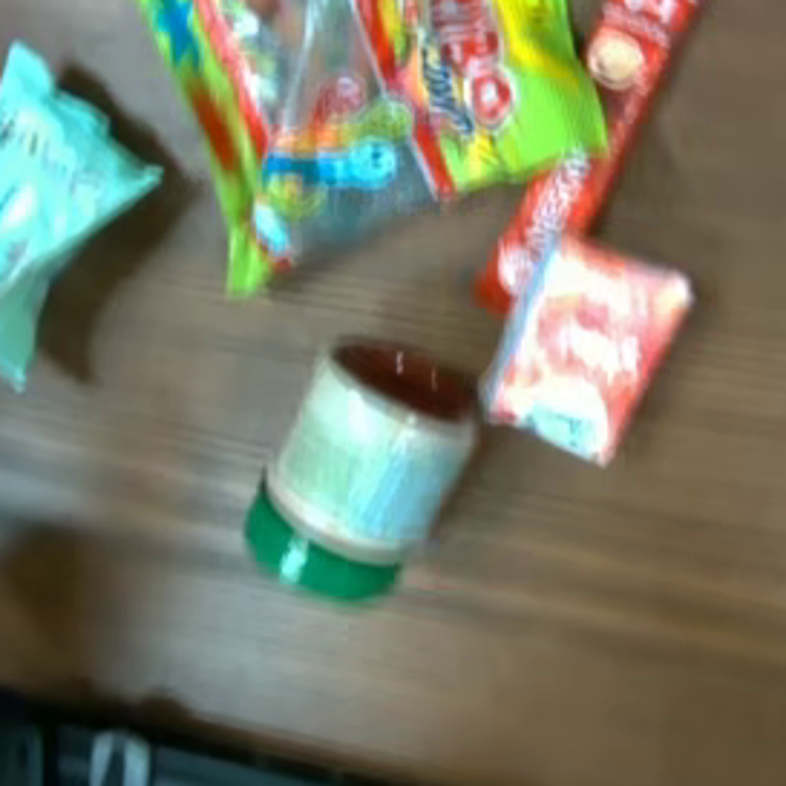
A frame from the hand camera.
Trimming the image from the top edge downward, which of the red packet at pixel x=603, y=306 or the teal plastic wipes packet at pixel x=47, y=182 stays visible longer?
the red packet
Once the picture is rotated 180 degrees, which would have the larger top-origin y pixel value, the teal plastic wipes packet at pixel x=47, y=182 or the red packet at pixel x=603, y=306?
the teal plastic wipes packet
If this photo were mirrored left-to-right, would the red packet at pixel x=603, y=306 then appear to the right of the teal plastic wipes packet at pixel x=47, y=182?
no
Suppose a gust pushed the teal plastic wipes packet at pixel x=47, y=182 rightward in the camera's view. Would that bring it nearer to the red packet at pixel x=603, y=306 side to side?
yes
